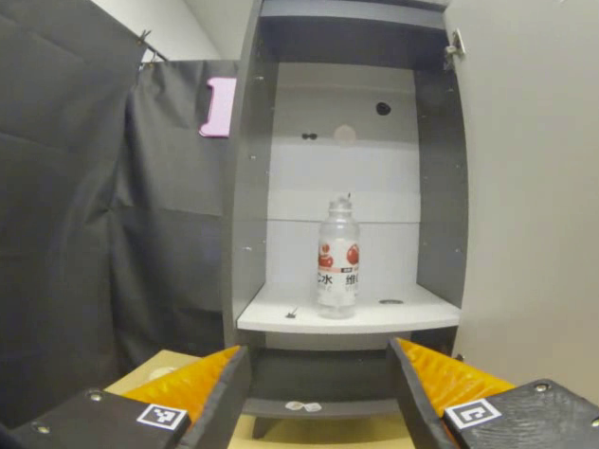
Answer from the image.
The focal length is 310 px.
Q: Check whether point <204, 19> lies at a greater depth than the white shelf near <347, 314>.
A: Yes.
Q: Check whether point <409, 354> lies at a greater depth than point <546, 330>.
A: No.
Q: Check whether point <492, 60> lies at a greater depth than point <98, 161>.
A: No.
Q: Check whether point <156, 14> lies at a greater depth than point <157, 130>.
A: Yes.
Q: Estimate the true distance between point <546, 330> and point <98, 161>. I need it in millimeters. Answer in a sentence.
A: I'd say 1408mm.
